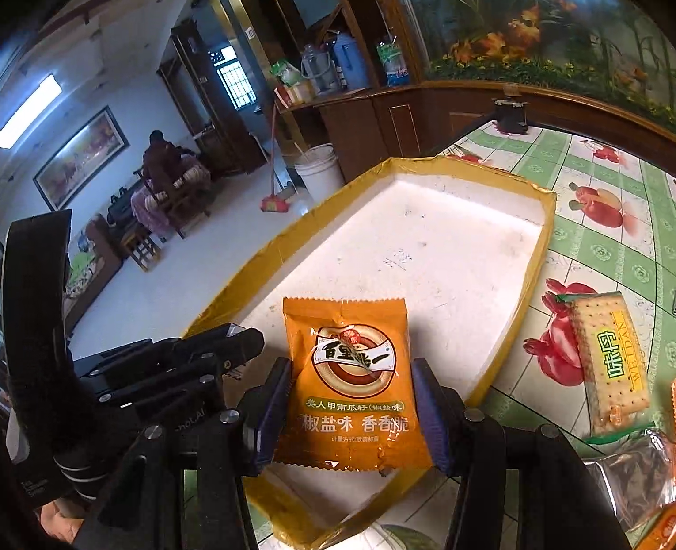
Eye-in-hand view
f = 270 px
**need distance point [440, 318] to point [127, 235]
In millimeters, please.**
Approx. 3609 millimeters

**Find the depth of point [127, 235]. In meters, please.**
Approx. 2.563 meters

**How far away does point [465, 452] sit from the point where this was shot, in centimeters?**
Approx. 5.7 centimeters

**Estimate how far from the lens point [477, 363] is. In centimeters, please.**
Approx. 14.1 centimeters

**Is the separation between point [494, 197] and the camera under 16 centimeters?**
No

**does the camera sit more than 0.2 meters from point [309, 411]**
No

